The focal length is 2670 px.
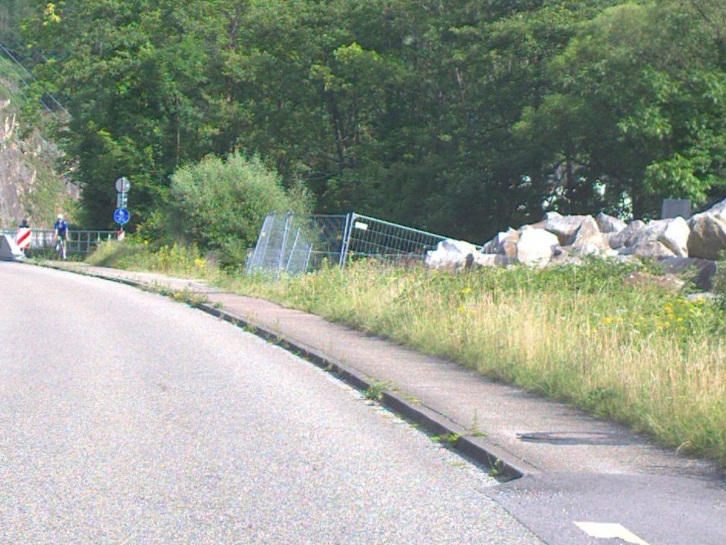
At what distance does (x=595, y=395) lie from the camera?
22.6 meters

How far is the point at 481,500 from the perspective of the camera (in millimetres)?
15577

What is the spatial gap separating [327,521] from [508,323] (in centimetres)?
1505

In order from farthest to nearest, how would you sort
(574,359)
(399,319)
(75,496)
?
(399,319) > (574,359) > (75,496)

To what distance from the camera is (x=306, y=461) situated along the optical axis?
59.8 ft

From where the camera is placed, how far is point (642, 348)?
75.0ft

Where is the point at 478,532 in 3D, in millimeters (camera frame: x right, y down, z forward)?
(605, 1351, 14013)

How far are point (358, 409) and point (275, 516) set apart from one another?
8.65 m

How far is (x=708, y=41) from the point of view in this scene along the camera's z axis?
79843mm

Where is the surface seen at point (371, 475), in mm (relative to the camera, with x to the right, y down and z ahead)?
(60, 1308, 17324)

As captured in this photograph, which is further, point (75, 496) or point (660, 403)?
point (660, 403)

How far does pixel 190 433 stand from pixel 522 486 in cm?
452

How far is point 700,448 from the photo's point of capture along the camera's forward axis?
1807 centimetres

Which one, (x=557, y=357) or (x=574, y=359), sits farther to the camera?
(x=557, y=357)

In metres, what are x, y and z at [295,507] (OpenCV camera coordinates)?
(-0.39, 1.33, 15.21)

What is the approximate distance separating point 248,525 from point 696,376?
20.9 feet

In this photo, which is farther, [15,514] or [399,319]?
[399,319]

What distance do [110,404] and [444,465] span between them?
6599 mm

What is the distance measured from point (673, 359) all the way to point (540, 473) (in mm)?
4357

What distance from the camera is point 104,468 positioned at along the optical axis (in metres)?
17.5

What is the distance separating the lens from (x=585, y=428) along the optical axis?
66.0 ft

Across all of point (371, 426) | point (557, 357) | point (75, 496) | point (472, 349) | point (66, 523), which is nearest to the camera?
point (66, 523)

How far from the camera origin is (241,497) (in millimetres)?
15749
